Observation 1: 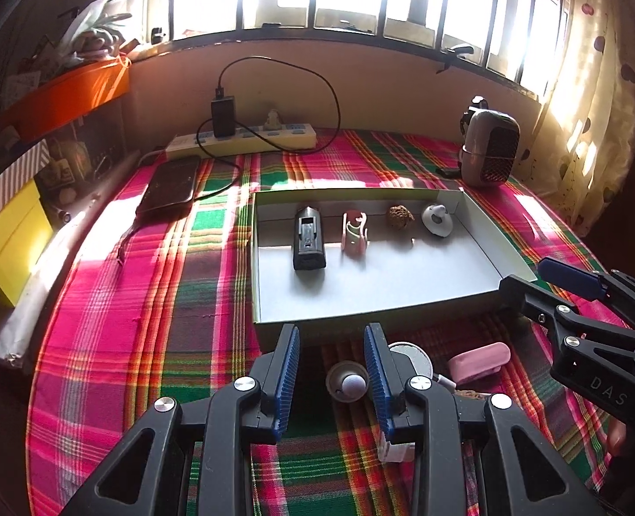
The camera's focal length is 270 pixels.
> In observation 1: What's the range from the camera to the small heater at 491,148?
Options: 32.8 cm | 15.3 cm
32.8 cm
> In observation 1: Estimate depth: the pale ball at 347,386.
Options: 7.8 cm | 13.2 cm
13.2 cm
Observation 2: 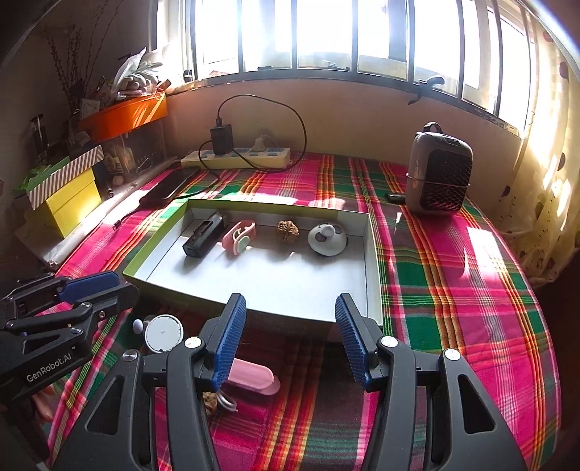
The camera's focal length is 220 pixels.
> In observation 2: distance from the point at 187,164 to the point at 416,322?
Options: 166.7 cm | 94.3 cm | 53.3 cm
53.3 cm
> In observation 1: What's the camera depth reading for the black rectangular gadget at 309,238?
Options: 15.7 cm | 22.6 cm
22.6 cm
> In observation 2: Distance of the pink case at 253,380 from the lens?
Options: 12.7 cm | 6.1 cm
12.7 cm
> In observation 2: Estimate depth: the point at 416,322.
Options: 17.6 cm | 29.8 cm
17.6 cm
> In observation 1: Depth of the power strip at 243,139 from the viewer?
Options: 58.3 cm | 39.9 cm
39.9 cm
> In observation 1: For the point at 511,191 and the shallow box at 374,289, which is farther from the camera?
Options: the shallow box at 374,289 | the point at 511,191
the point at 511,191
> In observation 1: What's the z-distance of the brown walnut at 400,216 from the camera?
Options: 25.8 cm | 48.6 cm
25.8 cm
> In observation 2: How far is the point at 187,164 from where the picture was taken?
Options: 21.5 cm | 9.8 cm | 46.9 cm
46.9 cm
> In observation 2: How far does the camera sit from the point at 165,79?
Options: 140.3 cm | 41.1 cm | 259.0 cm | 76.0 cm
41.1 cm
